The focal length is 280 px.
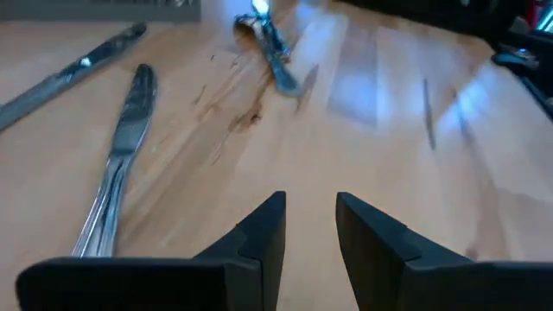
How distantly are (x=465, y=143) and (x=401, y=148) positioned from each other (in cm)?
6.7

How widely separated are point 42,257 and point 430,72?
390 mm

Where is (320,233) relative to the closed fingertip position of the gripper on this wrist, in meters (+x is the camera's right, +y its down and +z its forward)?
(0.012, 0.022, 0.042)

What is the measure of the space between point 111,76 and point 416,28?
46.8 cm

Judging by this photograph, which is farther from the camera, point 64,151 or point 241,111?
point 241,111

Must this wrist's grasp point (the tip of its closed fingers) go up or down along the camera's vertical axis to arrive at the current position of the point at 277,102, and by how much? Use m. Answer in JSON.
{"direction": "up", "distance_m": 0.065}

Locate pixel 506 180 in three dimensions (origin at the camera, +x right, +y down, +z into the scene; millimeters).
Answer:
(172, 17, 210)

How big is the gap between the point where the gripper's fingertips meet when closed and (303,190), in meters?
0.06

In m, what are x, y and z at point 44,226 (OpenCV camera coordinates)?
(-0.109, 0.032, 0.128)

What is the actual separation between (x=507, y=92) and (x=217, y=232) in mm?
377

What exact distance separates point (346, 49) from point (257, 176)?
0.24m

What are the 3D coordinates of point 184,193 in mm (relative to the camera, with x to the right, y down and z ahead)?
(-52, 20, 154)

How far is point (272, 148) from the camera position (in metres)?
0.19

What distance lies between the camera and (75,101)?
193mm

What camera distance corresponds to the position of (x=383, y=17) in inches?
18.78

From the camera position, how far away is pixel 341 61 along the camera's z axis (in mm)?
315

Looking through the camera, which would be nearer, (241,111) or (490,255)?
(490,255)

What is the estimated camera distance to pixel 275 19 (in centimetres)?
38.0

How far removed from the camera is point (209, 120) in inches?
7.96

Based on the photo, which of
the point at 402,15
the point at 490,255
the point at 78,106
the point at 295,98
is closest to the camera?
the point at 490,255

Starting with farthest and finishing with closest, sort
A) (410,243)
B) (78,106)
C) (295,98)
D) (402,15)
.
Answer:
(402,15) > (295,98) > (78,106) > (410,243)

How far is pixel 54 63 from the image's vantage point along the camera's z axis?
0.723ft

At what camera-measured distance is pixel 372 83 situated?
28.9cm

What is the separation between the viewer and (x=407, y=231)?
0.07 m

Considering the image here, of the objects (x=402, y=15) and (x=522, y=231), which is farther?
(x=402, y=15)

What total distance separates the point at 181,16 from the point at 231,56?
0.10 m

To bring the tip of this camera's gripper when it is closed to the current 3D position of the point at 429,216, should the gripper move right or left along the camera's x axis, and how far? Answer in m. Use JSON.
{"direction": "right", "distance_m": 0.083}
